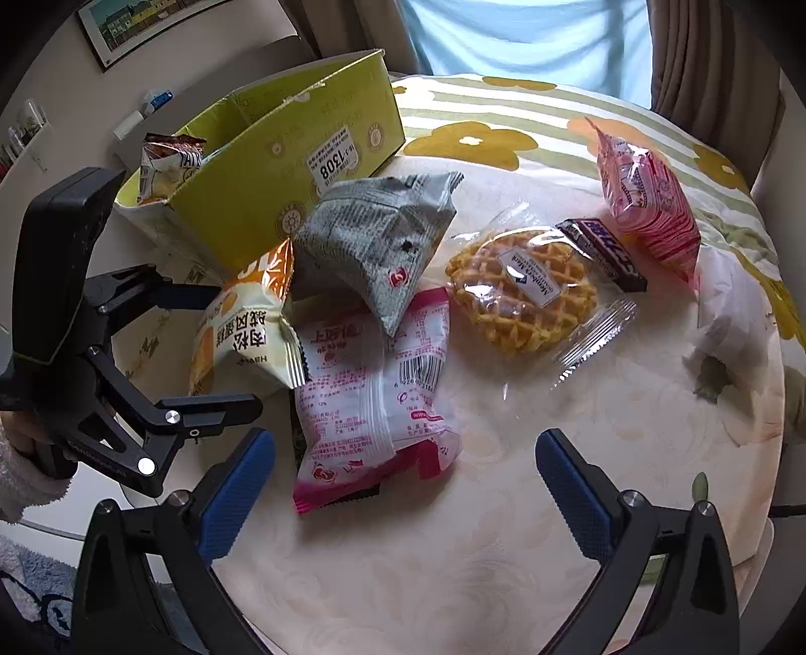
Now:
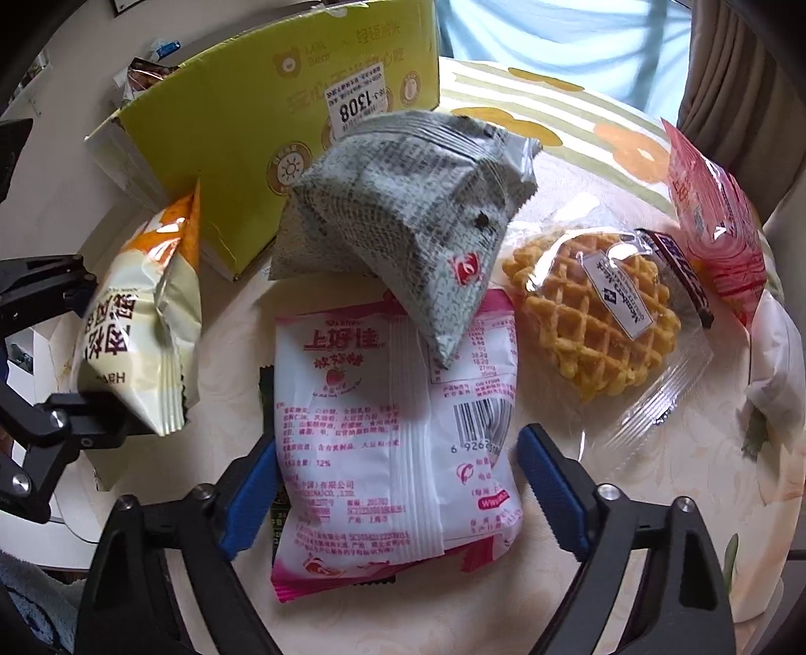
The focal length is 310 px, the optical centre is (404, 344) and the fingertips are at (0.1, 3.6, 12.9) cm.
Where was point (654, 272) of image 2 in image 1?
[567, 254]
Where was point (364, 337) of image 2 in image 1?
[347, 330]
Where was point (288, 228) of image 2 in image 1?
[295, 265]
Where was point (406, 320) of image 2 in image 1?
[374, 313]
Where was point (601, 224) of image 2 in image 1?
[527, 224]
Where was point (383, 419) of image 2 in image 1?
[357, 375]
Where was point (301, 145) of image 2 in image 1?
[296, 203]
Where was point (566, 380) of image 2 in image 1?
[491, 343]
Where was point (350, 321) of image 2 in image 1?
[339, 322]
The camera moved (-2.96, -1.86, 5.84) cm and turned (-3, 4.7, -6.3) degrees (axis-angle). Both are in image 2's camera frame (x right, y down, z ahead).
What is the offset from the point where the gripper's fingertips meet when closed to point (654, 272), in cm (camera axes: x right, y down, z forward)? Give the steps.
Match in image 1: (567, 254)
Lens distortion: too large to triangulate
Estimated depth ≈ 11.1 cm
Right of the camera ≈ 12.1 cm
Down from the camera ≈ -3.5 cm
Offset = (right, down, depth) - fingertips = (12.1, -3.5, 11.1) - (0.1, 3.6, 12.9) = (12.0, -7.1, -1.8) cm
Is that point where the fingertips would close? no
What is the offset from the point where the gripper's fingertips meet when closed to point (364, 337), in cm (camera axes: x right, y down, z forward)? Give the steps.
Match in image 1: (347, 330)
Lens distortion: small
With the camera's turn undone = (347, 330) rotated by (3, -4.7, 6.3) degrees = (323, 306)
Disparity in x = 323 - 364 = -41 px
Pixels from centre = 323 - 404 = -81 px
Depth = (focal length * move right - pixels from centre * move ahead) / disparity = (310 * (-2.96) - (-81) * 5.84) / (-41) = (-917.6 - (-473.04)) / (-41) = -444.56 / (-41) = 10.8 cm
Right of the camera = (x - centre x) * depth / focal length = (364 - 404) * 10.8 / 310 = -1.4 cm
Down from the camera = (y - centre y) * depth / focal length = (337 - 344) * 10.8 / 310 = -0.2 cm
Offset = (right, down, depth) - fingertips = (-1.4, -0.2, 10.8) - (0.1, 3.6, 12.9) = (-1.5, -3.8, -2.1) cm
Is that point where the fingertips would close? no
